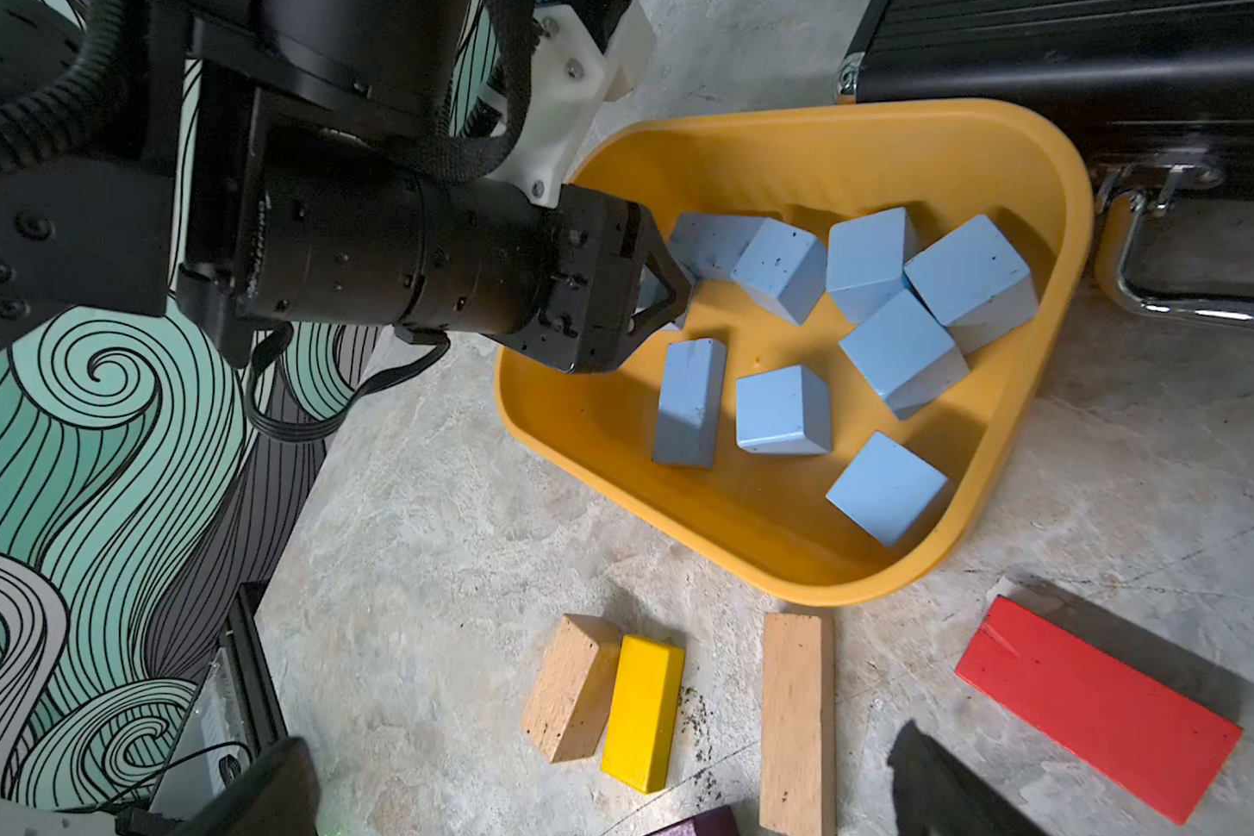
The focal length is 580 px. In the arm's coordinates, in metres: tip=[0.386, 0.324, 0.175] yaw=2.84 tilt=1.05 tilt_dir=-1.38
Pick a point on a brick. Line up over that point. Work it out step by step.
Brick: pixel (899, 348)
Spot straight below the gripper: (883, 737)
Error right in the image ~ 0.038 m
Error up in the image ~ 0.123 m
Image right, in the arm's axes = (cos(yaw), sin(yaw)) = (cos(2.84), sin(2.84)) = (-0.955, 0.297)
Image up, in the arm's axes = (-sin(yaw), cos(yaw)) = (-0.297, -0.955)
Move = error right * image right + error up * image up = 0.038 * (-0.955, 0.297) + 0.123 * (-0.297, -0.955) = (-0.073, -0.106) m
Target = tip + move = (0.386, 0.324) + (-0.073, -0.106) = (0.313, 0.218) m
Distance to move = sqrt((-0.073)**2 + (-0.106)**2) = 0.129 m
Lined up before moving (within 0.02 m)? 0.129 >= 0.02, so no
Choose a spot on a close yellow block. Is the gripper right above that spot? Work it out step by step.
Close yellow block: pixel (652, 664)
Spot straight below the gripper: (883, 737)
Error right in the image ~ -0.091 m
Error up in the image ~ 0.025 m
Image right, in the arm's axes = (cos(yaw), sin(yaw)) = (cos(2.84), sin(2.84)) = (-0.955, 0.297)
Image up, in the arm's axes = (-sin(yaw), cos(yaw)) = (-0.297, -0.955)
Move = error right * image right + error up * image up = -0.091 * (-0.955, 0.297) + 0.025 * (-0.297, -0.955) = (0.079, -0.051) m
Target = tip + move = (0.386, 0.324) + (0.079, -0.051) = (0.465, 0.273) m
Distance to move = sqrt(0.079**2 + (-0.051)**2) = 0.094 m
Lined up (within 0.02 m)? 0.094 >= 0.02, so no
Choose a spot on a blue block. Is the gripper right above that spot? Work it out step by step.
Blue block: pixel (784, 413)
Spot straight below the gripper: (883, 737)
Error right in the image ~ -0.008 m
Error up in the image ~ 0.112 m
Image right, in the arm's axes = (cos(yaw), sin(yaw)) = (cos(2.84), sin(2.84)) = (-0.955, 0.297)
Image up, in the arm's axes = (-sin(yaw), cos(yaw)) = (-0.297, -0.955)
Move = error right * image right + error up * image up = -0.008 * (-0.955, 0.297) + 0.112 * (-0.297, -0.955) = (-0.026, -0.109) m
Target = tip + move = (0.386, 0.324) + (-0.026, -0.109) = (0.360, 0.215) m
Distance to move = sqrt((-0.026)**2 + (-0.109)**2) = 0.112 m
Lined up (within 0.02 m)? 0.112 >= 0.02, so no
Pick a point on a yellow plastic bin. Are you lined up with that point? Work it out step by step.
Yellow plastic bin: pixel (957, 158)
Spot straight below the gripper: (883, 737)
Error right in the image ~ 0.070 m
Error up in the image ~ 0.175 m
Image right, in the arm's axes = (cos(yaw), sin(yaw)) = (cos(2.84), sin(2.84)) = (-0.955, 0.297)
Image up, in the arm's axes = (-sin(yaw), cos(yaw)) = (-0.297, -0.955)
Move = error right * image right + error up * image up = 0.070 * (-0.955, 0.297) + 0.175 * (-0.297, -0.955) = (-0.119, -0.146) m
Target = tip + move = (0.386, 0.324) + (-0.119, -0.146) = (0.267, 0.178) m
Distance to move = sqrt((-0.119)**2 + (-0.146)**2) = 0.188 m
Lined up (within 0.02 m)? 0.188 >= 0.02, so no
